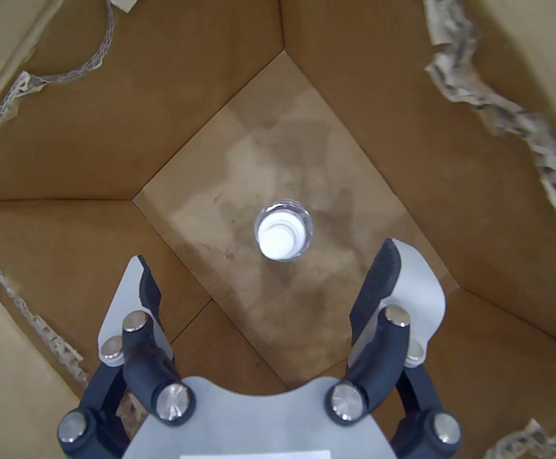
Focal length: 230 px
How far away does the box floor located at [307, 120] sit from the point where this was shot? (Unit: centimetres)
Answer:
22.7 centimetres
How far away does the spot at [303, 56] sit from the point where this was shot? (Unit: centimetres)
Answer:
19.3 centimetres
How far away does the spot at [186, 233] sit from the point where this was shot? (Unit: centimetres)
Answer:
25.7 centimetres
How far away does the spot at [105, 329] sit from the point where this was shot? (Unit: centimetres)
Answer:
8.1 centimetres
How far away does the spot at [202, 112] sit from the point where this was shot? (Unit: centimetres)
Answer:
21.1 centimetres
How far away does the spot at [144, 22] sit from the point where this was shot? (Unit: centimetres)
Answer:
10.8 centimetres
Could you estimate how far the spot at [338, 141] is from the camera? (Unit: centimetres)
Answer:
22.8 centimetres
